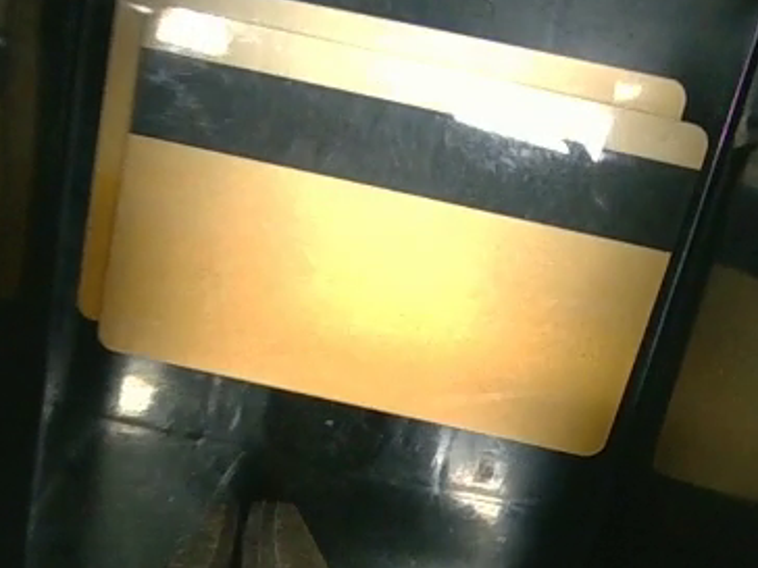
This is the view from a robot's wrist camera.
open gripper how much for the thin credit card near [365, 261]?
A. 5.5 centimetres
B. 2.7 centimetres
A

